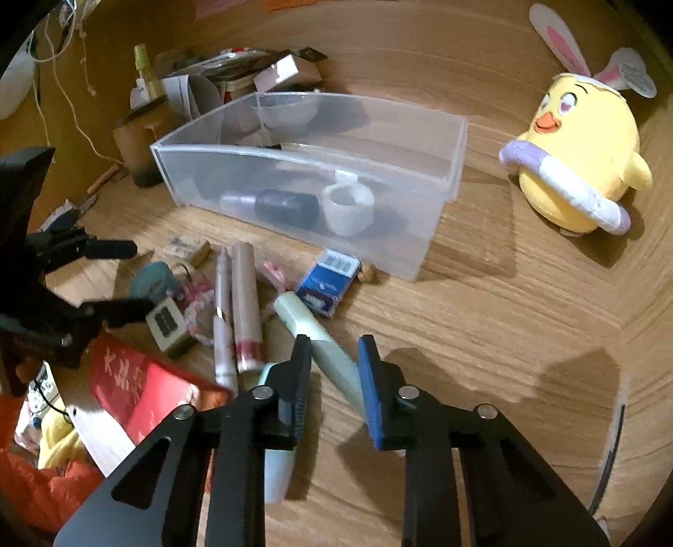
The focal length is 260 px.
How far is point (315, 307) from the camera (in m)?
0.15
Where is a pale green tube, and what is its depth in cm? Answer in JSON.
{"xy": [320, 337], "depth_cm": 12.8}
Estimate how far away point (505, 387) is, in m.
0.12
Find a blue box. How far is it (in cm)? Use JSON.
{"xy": [328, 282], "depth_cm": 16.3}
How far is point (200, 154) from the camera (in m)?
0.16
